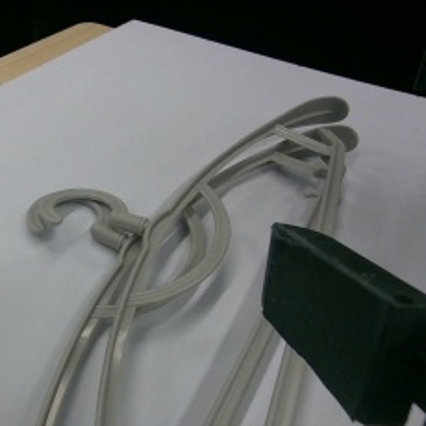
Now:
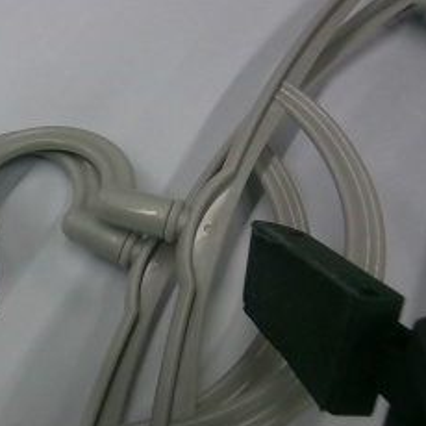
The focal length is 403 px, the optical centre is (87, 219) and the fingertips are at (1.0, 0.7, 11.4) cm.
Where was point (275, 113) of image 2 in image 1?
[195, 192]
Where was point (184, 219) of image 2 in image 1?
[146, 224]
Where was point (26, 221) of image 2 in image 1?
[71, 230]
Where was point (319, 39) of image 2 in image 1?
[221, 165]
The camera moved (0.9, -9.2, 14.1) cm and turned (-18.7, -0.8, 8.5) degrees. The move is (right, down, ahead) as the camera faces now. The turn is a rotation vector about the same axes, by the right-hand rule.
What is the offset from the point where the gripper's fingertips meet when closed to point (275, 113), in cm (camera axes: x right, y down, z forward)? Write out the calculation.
In image 1: (195, 192)
Lens distortion: small
Without the rotation = (195, 192) rotated by (18.7, 0.8, -8.5) degrees = (195, 34)
Parallax in x = 195 - 275 = -80 px
Pixels from centre = 195 - 87 = 108 px
Depth = (focal length * move right - pixels from centre * move ahead) / parallax = (403 * 0.9 - 108 * 14.1) / (-80) = (362.7 - 1522.8) / (-80) = -1160.1 / (-80) = 14.5 cm
Right of the camera = (x - centre x) * depth / focal length = (275 - 87) * 14.5 / 403 = 6.8 cm
Down from the camera = (y - centre y) * depth / focal length = (113 - 219) * 14.5 / 403 = -3.8 cm
Offset = (right, down, depth) - fingertips = (6.8, -3.8, 14.5) - (1.0, 0.7, 11.4) = (5.8, -4.5, 3.1) cm
Is that point where the fingertips would close? no
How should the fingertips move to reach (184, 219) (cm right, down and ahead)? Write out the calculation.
In image 1: (146, 224)
Lens distortion: small
Without the rotation = (146, 224) rotated by (18.7, 0.8, -8.5) degrees = (145, 78)
Parallax in y = 78 - 219 = -141 px
Pixels from centre = 78 - 219 = -141 px
Depth = (focal length * move down - pixels from centre * move ahead) / parallax = (403 * (-9.2) - (-141) * 14.1) / (-141) = (-3707.6 - (-1988.1)) / (-141) = -1719.5 / (-141) = 12.2 cm
Right of the camera = (x - centre x) * depth / focal length = (184 - 87) * 12.2 / 403 = 2.9 cm
Down from the camera = (y - centre y) * depth / focal length = (219 - 219) * 12.2 / 403 = 0.0 cm
Offset = (right, down, depth) - fingertips = (2.9, 0.0, 12.2) - (1.0, 0.7, 11.4) = (1.9, -0.7, 0.8) cm
Is that point where the fingertips would close? maybe
